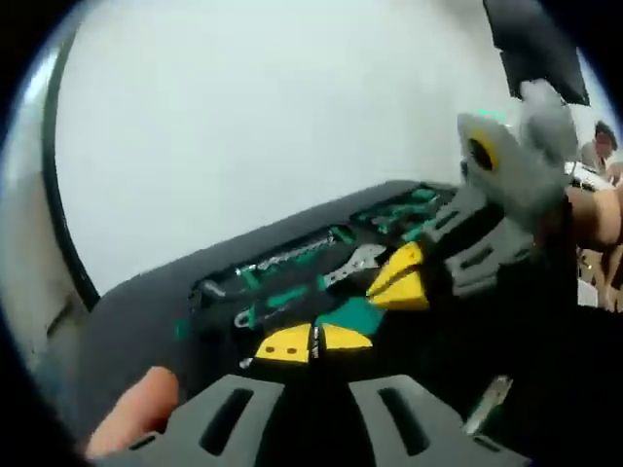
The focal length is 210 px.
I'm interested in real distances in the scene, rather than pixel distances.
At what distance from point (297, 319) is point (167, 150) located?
1.775 feet

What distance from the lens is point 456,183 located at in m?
1.038

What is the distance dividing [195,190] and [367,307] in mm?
521

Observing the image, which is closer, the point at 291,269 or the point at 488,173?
the point at 488,173

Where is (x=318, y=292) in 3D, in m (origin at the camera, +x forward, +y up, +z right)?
(0.213, -0.063, 0.003)

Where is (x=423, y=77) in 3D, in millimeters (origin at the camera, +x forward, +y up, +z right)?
(726, 808, 560)

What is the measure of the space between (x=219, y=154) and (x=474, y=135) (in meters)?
0.562

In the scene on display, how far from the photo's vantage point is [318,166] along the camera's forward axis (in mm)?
634

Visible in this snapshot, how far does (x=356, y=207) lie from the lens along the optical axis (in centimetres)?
48.6

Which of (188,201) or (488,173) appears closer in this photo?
(488,173)

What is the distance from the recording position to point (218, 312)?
0.205m

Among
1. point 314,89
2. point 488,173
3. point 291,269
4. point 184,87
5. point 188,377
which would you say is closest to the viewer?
point 488,173

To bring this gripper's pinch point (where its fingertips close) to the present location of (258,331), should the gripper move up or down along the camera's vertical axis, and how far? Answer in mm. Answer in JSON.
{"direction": "down", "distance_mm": 42}

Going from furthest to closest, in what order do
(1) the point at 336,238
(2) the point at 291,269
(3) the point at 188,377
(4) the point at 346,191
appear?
1. (4) the point at 346,191
2. (1) the point at 336,238
3. (2) the point at 291,269
4. (3) the point at 188,377

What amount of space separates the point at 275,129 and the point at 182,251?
446 millimetres

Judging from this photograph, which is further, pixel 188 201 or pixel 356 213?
pixel 188 201

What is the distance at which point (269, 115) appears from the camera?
518 millimetres

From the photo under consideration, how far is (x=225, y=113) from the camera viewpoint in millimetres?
460

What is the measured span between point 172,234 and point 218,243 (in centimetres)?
14.3

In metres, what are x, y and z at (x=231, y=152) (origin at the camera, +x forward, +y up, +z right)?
(0.502, 0.222, -0.233)

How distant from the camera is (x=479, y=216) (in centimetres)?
11.5

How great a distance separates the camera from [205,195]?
50.2cm

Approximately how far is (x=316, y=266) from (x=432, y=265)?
0.162 m

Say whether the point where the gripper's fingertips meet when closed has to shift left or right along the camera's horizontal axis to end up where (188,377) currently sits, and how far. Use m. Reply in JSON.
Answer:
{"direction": "left", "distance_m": 0.110}

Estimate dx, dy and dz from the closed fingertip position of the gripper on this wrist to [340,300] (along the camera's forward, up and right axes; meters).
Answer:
(0.071, -0.016, 0.026)

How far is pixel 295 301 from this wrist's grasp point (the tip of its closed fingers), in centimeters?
8.7

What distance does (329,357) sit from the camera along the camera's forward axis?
7.2 cm
